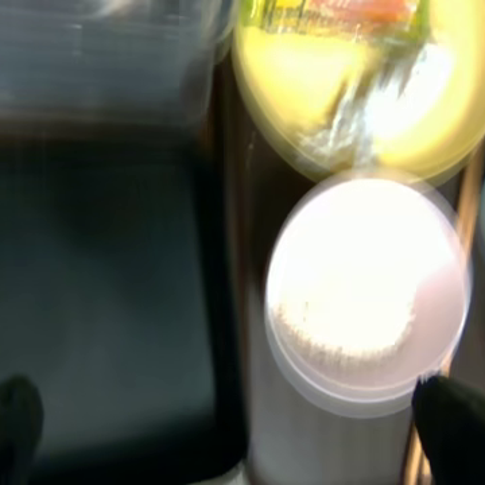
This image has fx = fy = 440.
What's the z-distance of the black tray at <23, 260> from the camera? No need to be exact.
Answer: 0.24 m
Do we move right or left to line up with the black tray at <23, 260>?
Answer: Left
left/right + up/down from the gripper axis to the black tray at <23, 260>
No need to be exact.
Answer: 0.11 m left, 0.04 m down
